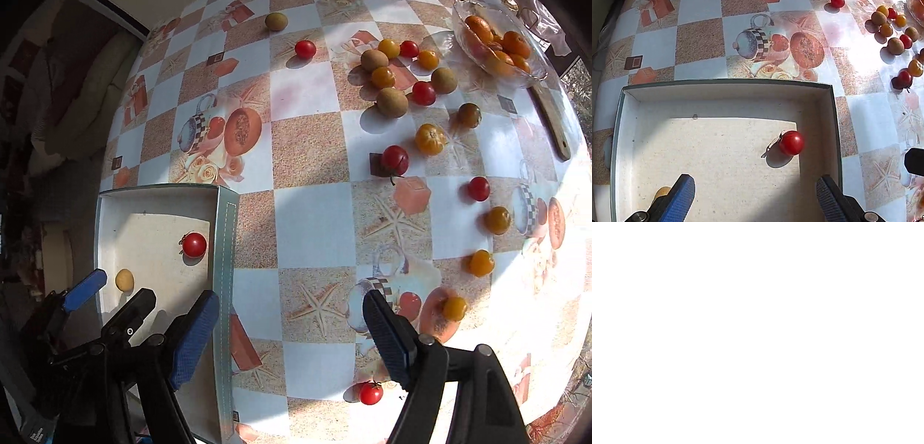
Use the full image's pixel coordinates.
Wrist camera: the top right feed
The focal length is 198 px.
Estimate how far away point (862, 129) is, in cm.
19.7
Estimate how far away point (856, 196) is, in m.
0.180
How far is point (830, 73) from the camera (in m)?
0.212
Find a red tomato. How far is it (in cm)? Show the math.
Location: (791, 142)
Edges: (791, 130), (791, 156)
Size in pixels = 156 - 130 = 26 px
True size ≈ 2.3 cm
Distance = focal length × true size / size in pixels = 198 × 2.3 / 26 = 17.5 cm
